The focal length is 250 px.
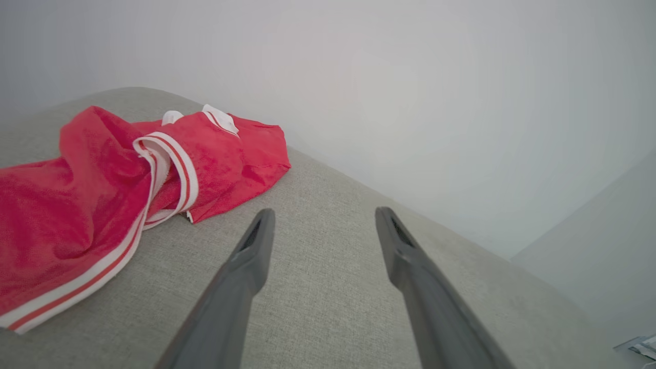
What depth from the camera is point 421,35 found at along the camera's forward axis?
46.4cm

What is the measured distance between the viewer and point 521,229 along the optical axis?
69.1 cm

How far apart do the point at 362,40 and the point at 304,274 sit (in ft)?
1.416

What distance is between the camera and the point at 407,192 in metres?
0.647

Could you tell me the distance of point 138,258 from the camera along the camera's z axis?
0.196 m

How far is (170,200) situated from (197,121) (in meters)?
0.085

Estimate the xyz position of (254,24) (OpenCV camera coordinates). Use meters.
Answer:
(-0.140, -0.298, 0.487)

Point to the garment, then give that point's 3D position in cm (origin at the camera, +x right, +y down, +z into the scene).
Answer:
(103, 179), at (-16.6, 0.2, 18.3)

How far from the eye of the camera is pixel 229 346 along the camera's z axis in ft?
0.204

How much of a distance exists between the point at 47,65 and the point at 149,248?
70.1 cm

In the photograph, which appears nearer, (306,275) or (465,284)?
(306,275)

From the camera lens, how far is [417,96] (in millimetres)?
524

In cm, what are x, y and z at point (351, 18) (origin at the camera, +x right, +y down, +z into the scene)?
(4.7, -29.1, 45.8)

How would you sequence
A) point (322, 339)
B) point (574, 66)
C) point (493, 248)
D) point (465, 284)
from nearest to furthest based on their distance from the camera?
point (322, 339)
point (465, 284)
point (574, 66)
point (493, 248)

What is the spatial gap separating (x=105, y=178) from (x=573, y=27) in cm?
71.9

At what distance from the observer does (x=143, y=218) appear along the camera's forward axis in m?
0.197

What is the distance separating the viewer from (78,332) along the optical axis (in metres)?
0.149

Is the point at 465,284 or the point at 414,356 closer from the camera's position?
the point at 414,356
